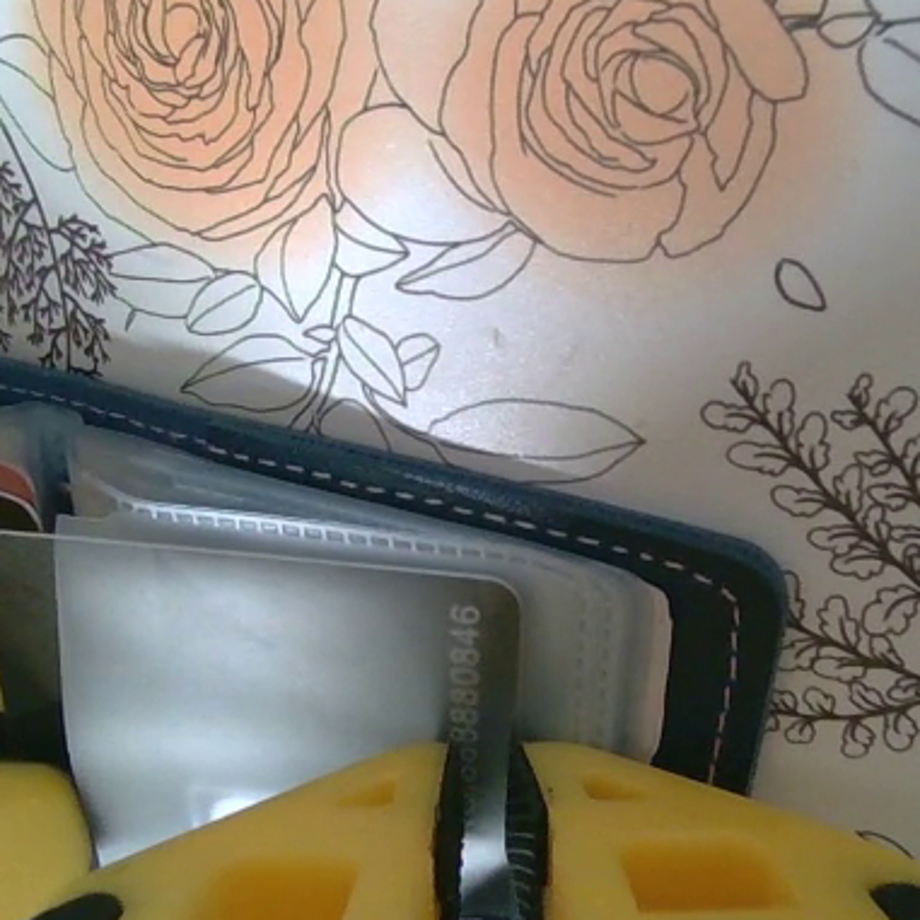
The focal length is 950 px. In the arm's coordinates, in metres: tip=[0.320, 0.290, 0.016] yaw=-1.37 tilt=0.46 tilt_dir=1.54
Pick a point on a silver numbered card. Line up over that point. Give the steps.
Silver numbered card: at (283, 679)
Going straight down, the gripper lands at: (494, 783)
Gap right in the image ~ -0.019 m
Gap up in the image ~ 0.010 m
Image right, in the arm's axes = (cos(yaw), sin(yaw)) = (cos(-1.37), sin(-1.37)) = (0.199, -0.980)
Image up, in the arm's axes = (-sin(yaw), cos(yaw)) = (0.980, 0.199)
Move = gap right * image right + gap up * image up = -0.019 * (0.199, -0.980) + 0.010 * (0.980, 0.199) = (0.006, 0.021) m
New position = tip + move = (0.320, 0.290) + (0.006, 0.021) = (0.326, 0.311) m
Length of the move = sqrt(0.006**2 + 0.021**2) = 0.022 m
Already lined up (within 0.02 m)? 0.022 >= 0.02, so no
